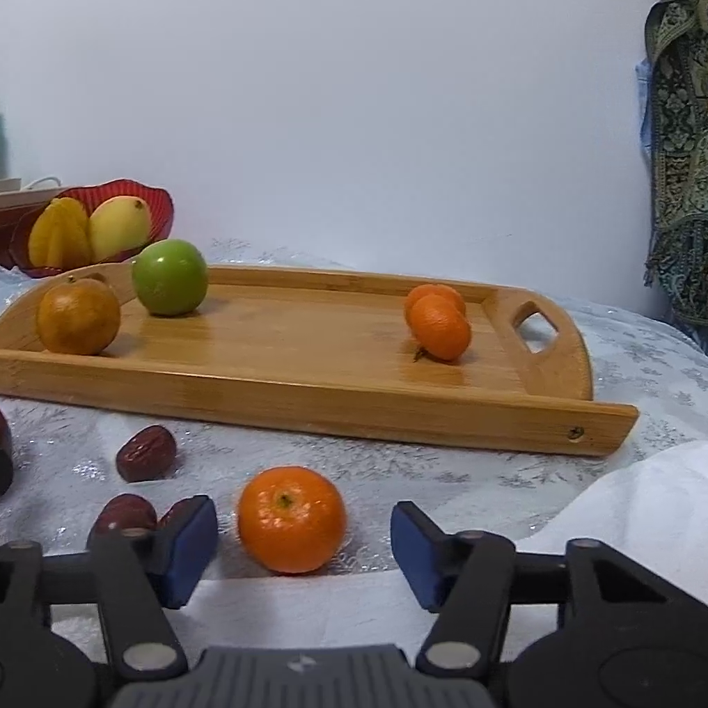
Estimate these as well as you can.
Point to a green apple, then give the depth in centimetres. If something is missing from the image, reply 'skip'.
[169, 278], 36.2 cm
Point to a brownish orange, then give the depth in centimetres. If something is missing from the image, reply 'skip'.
[79, 319], 27.8 cm
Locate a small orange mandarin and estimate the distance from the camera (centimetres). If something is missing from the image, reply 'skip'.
[291, 521], 15.7 cm
